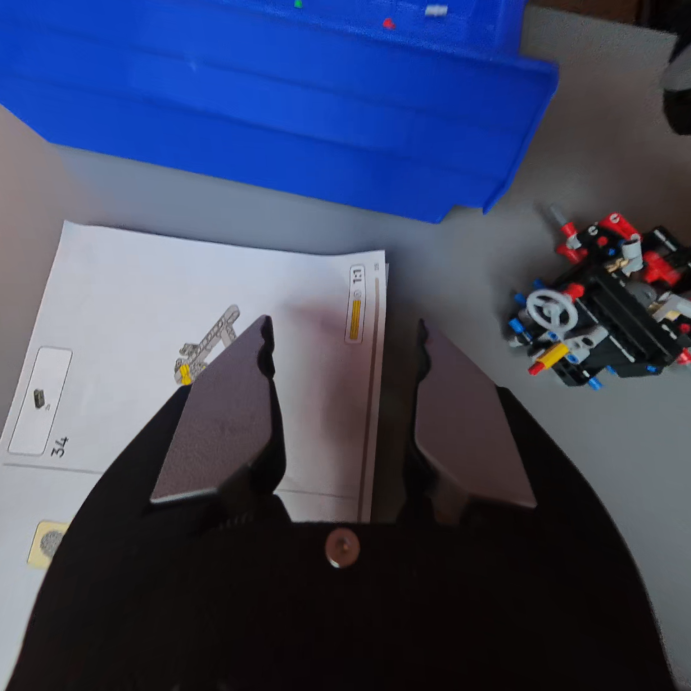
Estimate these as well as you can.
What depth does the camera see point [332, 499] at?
15.4 cm

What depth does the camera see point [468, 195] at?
15.9 cm

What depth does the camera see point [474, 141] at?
12.5 cm

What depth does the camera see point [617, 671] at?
3.9 cm

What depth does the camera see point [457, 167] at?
14.1 cm

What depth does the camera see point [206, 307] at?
17.2 cm

